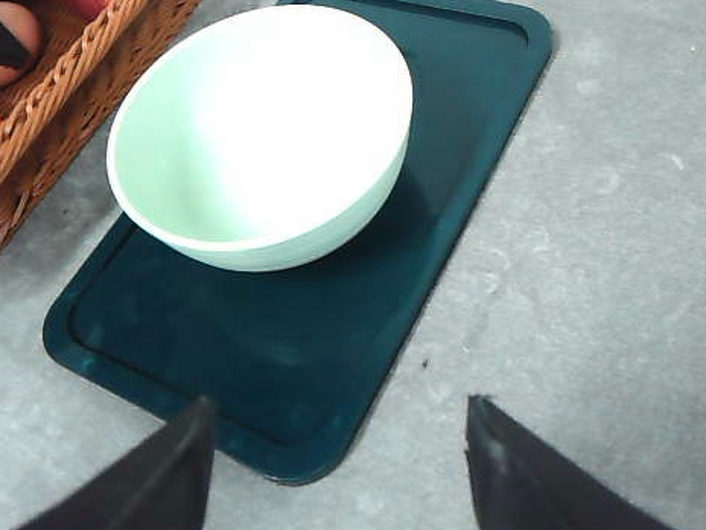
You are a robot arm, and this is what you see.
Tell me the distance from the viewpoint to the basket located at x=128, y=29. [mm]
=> around 369mm
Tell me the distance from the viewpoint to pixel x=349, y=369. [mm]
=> around 288mm
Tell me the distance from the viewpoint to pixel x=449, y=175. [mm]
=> around 327mm
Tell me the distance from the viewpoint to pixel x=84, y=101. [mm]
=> around 364mm
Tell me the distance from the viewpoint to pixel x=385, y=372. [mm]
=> around 285mm
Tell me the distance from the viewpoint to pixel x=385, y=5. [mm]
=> around 394mm
